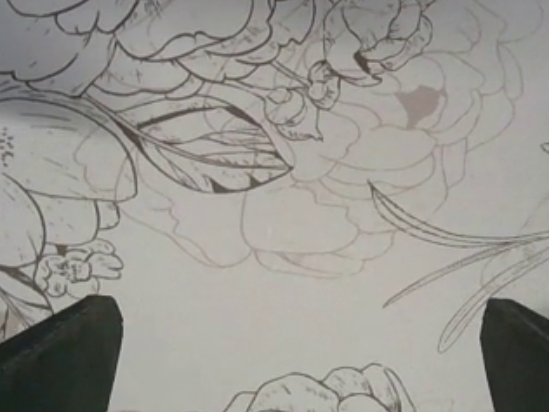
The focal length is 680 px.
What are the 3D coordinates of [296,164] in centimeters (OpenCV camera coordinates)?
(0.6, -1.2, 19.6)

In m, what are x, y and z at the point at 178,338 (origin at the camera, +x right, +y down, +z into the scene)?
(-0.031, 0.043, 0.219)

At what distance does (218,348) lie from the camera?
0.225 meters

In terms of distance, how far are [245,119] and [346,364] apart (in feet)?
0.331

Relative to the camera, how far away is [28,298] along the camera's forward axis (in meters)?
0.202

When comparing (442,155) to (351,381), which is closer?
(442,155)

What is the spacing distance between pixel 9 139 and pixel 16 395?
0.311 ft

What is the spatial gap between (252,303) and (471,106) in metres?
0.091

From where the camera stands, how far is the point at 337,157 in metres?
0.197

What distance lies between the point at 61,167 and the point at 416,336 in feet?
0.434

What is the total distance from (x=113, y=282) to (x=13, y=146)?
50mm

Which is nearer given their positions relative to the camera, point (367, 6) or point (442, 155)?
point (367, 6)

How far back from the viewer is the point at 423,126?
0.648ft

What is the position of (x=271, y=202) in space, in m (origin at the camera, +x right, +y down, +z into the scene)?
(-0.001, -0.001, 0.201)

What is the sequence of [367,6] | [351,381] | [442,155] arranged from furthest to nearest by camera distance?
[351,381] → [442,155] → [367,6]

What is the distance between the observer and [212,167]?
0.192 m

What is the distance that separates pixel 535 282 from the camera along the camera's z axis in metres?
0.236

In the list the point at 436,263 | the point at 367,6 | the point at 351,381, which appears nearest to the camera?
the point at 367,6

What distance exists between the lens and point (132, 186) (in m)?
0.191

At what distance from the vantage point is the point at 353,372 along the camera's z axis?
0.792 feet

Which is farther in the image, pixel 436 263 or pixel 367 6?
pixel 436 263

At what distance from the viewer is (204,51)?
17.6 cm
